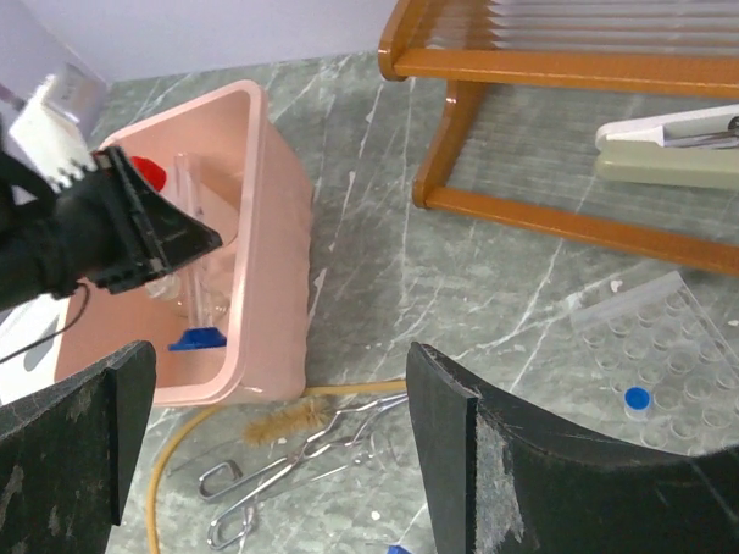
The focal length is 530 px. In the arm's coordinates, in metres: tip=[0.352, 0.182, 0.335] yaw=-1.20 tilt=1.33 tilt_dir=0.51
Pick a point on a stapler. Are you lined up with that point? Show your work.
Stapler: at (687, 149)
Going straight down, the gripper lands at: (490, 465)
Gap right in the picture ≈ 0.175 m
Gap up in the picture ≈ 0.207 m
Picture right, in the arm's axes = (cos(yaw), sin(yaw)) = (cos(-1.20), sin(-1.20)) = (0.362, -0.932)
Picture up, in the arm's axes = (-sin(yaw), cos(yaw)) = (0.932, 0.362)
Move = gap right × picture right + gap up × picture up = 0.175 × (0.362, -0.932) + 0.207 × (0.932, 0.362) = (0.256, -0.088) m
Goal = tip + move = (0.352, 0.182) + (0.256, -0.088) = (0.608, 0.094) m
Distance to move = √(0.256² + (-0.088)²) = 0.271 m
Lined up (within 0.02 m)? 0.271 ≥ 0.02, so no
